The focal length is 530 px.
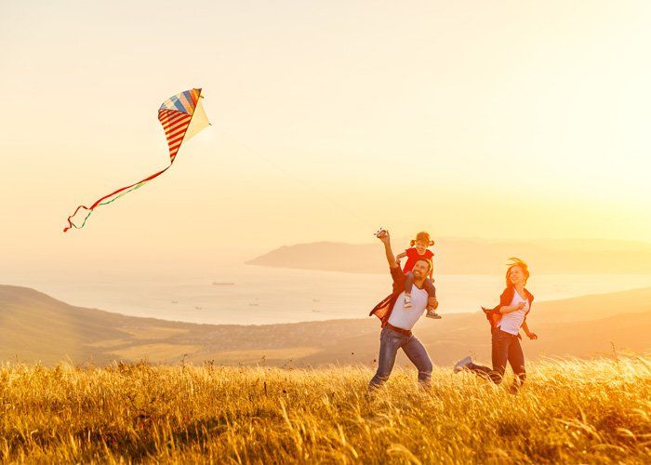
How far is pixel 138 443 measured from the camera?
15.2ft

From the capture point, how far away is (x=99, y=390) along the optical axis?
6875 mm

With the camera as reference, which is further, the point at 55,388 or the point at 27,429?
the point at 55,388

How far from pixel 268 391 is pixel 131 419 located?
82.6 inches

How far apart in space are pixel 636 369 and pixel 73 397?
668cm

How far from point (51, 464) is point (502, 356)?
528 centimetres

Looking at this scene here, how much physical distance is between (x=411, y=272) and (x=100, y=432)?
13.0 ft

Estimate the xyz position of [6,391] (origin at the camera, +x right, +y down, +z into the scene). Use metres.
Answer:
(-4.07, 2.03, 6.73)

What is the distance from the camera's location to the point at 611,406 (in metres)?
4.04

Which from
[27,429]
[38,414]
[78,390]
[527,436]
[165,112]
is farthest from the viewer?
[165,112]

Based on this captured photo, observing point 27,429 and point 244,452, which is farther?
point 27,429

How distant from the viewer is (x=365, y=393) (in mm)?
6629

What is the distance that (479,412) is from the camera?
432 cm

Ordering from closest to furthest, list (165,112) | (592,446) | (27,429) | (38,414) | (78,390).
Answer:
(592,446), (27,429), (38,414), (78,390), (165,112)

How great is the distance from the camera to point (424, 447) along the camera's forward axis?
129 inches

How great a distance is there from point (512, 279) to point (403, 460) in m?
4.41

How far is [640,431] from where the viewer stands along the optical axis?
11.6ft

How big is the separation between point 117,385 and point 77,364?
298cm

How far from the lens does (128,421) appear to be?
5305mm

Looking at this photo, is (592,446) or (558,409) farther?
(558,409)

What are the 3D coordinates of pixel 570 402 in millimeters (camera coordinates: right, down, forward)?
(2021, 1400, 4359)

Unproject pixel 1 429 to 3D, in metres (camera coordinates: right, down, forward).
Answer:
(-3.10, 1.88, 5.05)

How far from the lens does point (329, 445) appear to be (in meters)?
3.20
